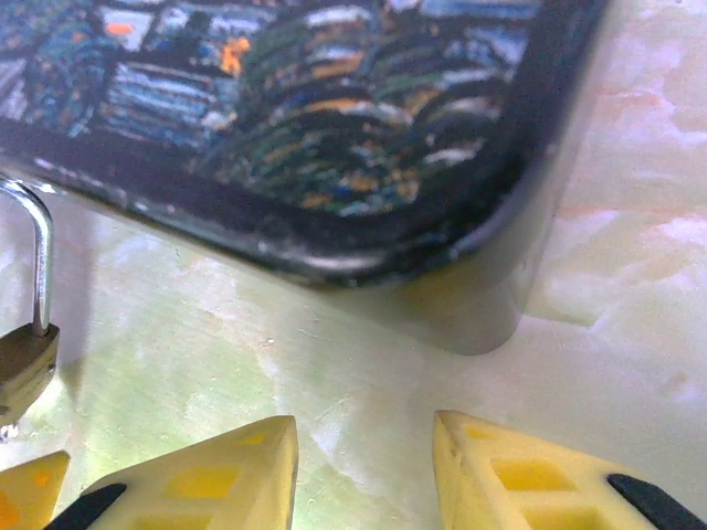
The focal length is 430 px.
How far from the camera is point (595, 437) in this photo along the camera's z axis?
9.2 centimetres

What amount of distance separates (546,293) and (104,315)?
0.144m

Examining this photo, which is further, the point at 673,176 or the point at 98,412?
the point at 98,412

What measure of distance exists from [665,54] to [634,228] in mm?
48

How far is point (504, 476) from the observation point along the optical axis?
2.82 inches

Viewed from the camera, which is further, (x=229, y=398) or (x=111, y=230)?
(x=111, y=230)

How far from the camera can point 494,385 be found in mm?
102

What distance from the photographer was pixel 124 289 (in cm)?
15.1

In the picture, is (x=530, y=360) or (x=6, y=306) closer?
(x=530, y=360)

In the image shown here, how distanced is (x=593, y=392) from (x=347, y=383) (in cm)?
5.9

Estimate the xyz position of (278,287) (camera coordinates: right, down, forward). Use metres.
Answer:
(-0.023, 0.007, 0.130)

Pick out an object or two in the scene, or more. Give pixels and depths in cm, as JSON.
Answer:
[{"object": "padlock", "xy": [24, 370], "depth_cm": 12.9}]

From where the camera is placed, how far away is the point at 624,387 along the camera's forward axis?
0.305 feet

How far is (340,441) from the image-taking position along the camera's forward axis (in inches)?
4.37

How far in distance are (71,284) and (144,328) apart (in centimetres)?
4.3

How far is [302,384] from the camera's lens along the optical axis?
0.119 meters

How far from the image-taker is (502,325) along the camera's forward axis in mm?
94

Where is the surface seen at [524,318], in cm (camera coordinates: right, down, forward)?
(4.1, 1.3, 10.4)
